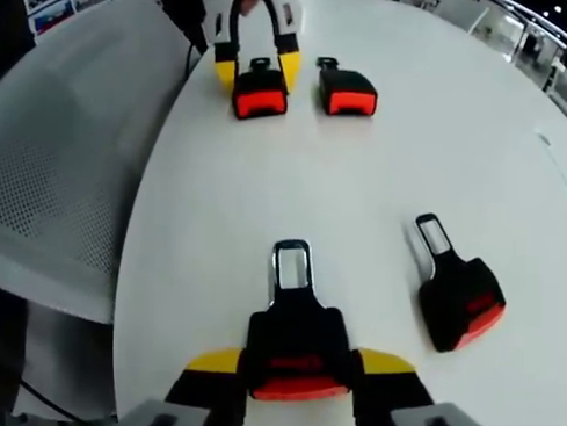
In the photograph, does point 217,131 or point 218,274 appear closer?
point 218,274

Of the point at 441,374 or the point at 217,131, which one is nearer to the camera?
the point at 441,374

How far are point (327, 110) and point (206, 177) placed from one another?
12.7 cm

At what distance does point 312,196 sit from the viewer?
0.561 feet

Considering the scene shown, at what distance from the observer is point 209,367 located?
0.08 metres

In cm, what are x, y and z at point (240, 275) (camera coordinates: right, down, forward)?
(-2.6, 3.7, 14.3)

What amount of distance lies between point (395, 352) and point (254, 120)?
0.730ft

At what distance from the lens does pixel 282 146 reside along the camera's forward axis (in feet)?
0.66

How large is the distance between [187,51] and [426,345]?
19.35 inches

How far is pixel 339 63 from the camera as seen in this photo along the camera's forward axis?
298mm

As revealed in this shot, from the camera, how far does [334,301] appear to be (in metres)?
0.13

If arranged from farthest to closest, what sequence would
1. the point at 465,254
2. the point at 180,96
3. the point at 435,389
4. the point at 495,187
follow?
the point at 180,96 > the point at 495,187 > the point at 465,254 > the point at 435,389

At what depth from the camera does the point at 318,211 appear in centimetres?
16.4

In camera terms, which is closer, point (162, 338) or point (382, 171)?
point (162, 338)

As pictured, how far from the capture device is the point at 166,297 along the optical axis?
0.14 metres

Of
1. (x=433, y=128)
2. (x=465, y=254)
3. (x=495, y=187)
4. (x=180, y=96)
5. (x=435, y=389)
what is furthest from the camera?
(x=180, y=96)

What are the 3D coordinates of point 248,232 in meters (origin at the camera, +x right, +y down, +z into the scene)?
(-0.023, 0.013, 0.159)

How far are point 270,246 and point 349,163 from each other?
3.64 inches

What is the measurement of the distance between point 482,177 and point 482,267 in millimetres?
123

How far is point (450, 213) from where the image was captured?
158mm

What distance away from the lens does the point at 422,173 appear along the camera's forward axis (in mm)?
180

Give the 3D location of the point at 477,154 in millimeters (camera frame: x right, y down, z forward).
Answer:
(203, -69, 195)

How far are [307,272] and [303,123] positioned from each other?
0.466ft
